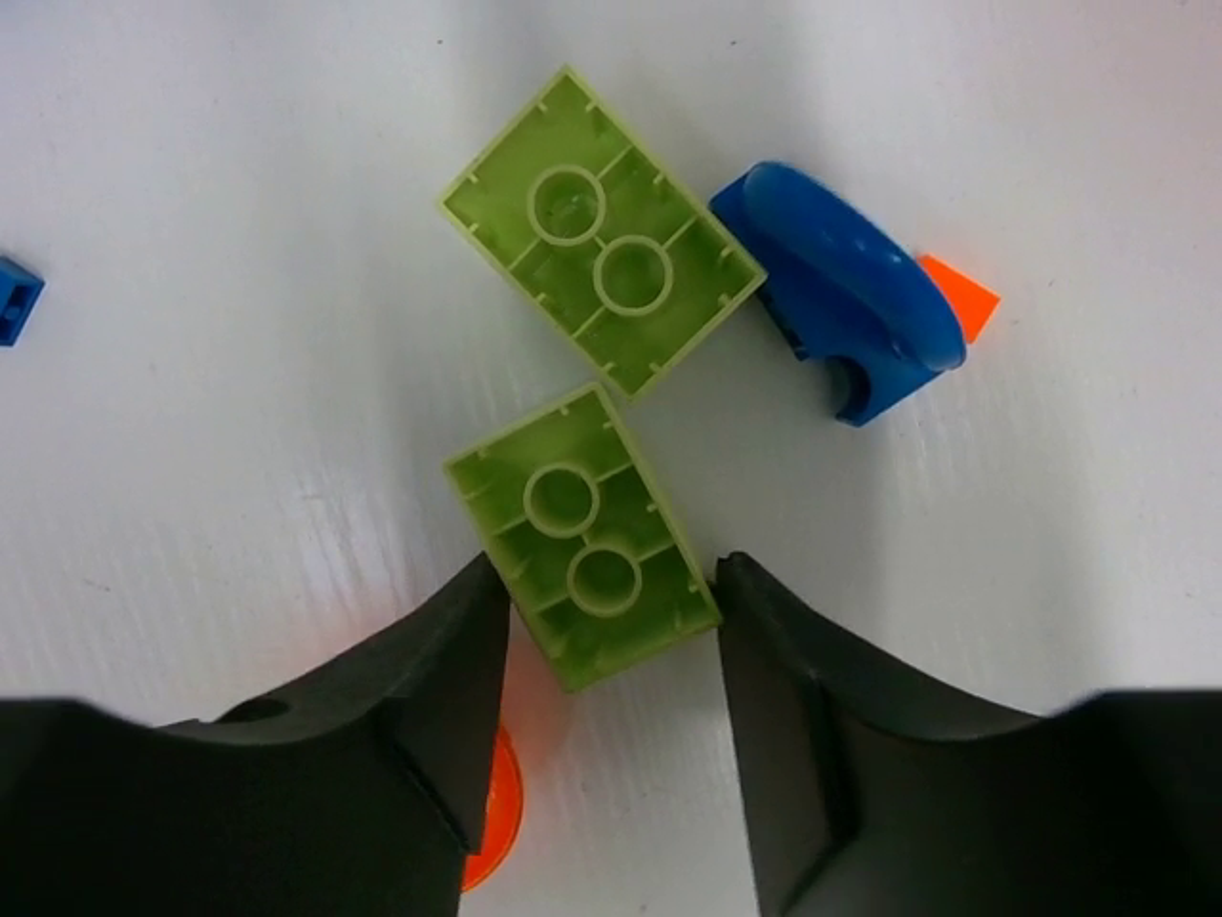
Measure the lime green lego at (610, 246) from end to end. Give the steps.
Real size ≈ 4.7 cm
Endpoints: (502, 136), (702, 339)
Apparent size = √((702 − 502)² + (339 − 136)²) = 285 px
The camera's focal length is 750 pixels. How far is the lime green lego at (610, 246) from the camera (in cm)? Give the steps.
Depth = focal length × real size / apparent size = 750 × 4.7 / 285 = 12.4 cm
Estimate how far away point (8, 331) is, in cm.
15.1
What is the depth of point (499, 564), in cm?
12.7
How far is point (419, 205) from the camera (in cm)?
14.5
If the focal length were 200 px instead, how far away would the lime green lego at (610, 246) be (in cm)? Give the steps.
Depth = focal length × real size / apparent size = 200 × 4.7 / 285 = 3.3 cm
